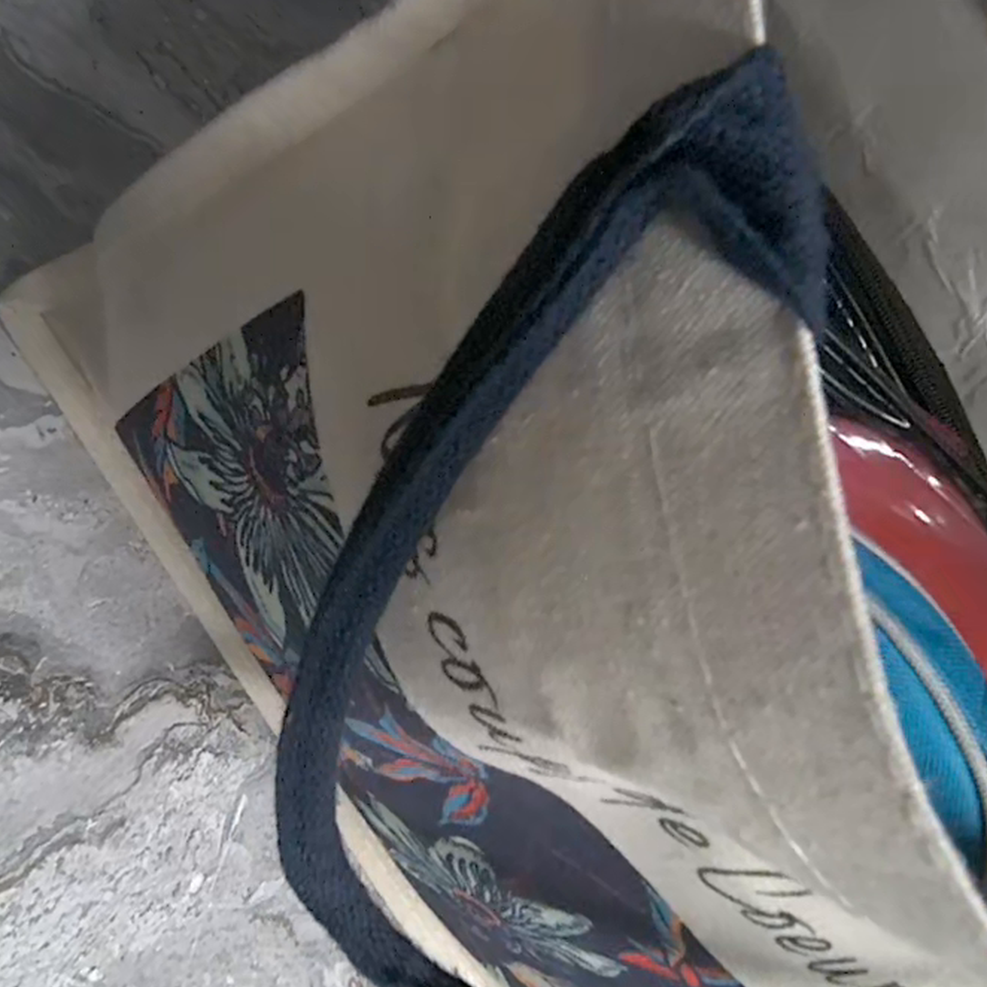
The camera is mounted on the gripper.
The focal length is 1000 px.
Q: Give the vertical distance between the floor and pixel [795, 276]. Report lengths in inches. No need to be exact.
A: 10
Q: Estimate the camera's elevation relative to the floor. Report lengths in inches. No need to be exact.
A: 12
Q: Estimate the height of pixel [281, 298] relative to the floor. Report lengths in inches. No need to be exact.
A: 6
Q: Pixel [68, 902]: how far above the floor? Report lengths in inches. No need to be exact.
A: 0
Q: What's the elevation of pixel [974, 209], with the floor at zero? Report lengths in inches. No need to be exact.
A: 8
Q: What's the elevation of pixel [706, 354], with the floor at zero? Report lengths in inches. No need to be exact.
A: 9
